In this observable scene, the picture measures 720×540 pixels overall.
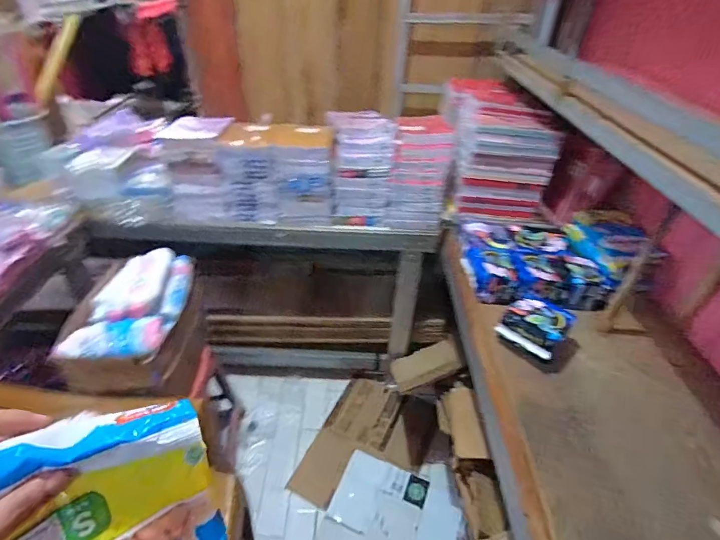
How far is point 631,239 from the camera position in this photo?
101.9 cm

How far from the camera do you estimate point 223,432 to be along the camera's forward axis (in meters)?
1.432

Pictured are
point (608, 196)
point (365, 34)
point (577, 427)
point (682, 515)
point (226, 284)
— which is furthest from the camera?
point (226, 284)

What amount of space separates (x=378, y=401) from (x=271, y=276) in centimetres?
71.0

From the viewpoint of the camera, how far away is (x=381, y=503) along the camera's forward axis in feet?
4.328

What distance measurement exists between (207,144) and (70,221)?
0.452 m

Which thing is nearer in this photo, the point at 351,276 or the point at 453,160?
the point at 453,160

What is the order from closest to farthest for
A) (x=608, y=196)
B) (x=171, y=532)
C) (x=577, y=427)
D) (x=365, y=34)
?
(x=171, y=532) → (x=577, y=427) → (x=608, y=196) → (x=365, y=34)

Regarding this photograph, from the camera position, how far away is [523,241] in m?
1.144

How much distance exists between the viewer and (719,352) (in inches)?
33.83

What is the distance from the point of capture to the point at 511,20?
4.438 ft

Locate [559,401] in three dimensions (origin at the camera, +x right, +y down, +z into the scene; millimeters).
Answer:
(420, 277, 826)

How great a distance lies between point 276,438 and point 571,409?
109.9cm

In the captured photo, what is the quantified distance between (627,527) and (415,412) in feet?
3.214

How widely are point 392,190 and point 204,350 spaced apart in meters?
0.755

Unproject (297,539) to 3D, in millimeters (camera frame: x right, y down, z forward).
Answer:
(-198, 848, 1231)

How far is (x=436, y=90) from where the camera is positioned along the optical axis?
4.736 ft

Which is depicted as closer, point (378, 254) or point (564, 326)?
point (564, 326)

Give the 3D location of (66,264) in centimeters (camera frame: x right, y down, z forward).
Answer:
(-87.7, -1.7, 116.8)

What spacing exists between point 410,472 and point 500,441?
2.621ft

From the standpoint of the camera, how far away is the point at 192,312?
3.514 ft

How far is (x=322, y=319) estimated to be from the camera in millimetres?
1817

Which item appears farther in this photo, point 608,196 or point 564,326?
point 608,196
